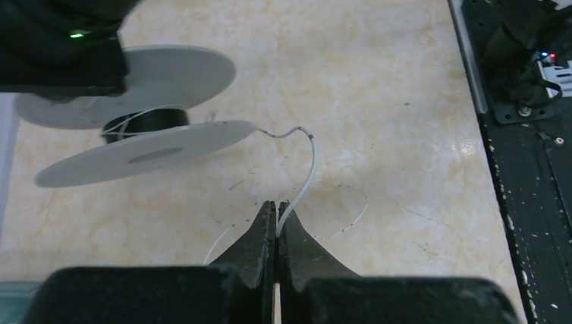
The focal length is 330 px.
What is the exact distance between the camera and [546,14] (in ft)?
1.054

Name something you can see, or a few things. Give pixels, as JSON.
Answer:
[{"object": "spool", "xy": [141, 149]}, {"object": "white cable", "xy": [312, 170]}]

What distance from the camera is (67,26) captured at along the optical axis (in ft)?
0.463

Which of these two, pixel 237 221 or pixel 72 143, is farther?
pixel 72 143

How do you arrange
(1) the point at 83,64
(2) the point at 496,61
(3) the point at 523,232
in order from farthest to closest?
(2) the point at 496,61, (3) the point at 523,232, (1) the point at 83,64

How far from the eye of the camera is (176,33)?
21.36 inches

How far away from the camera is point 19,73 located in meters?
0.157

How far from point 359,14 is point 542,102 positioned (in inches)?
10.85

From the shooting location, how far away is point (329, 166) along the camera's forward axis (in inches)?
17.69

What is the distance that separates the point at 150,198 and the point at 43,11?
0.367 metres

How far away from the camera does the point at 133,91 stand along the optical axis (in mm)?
260

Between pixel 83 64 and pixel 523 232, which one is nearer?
pixel 83 64

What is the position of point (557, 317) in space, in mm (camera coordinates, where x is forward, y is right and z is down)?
(368, 305, 175)

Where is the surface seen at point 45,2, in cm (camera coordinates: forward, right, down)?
(13.0, -9.7, -6.4)

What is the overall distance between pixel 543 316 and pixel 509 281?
47mm

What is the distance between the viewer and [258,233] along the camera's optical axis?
10.7 centimetres

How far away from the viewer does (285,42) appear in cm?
51.2

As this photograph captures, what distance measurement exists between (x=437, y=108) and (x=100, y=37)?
41.9cm
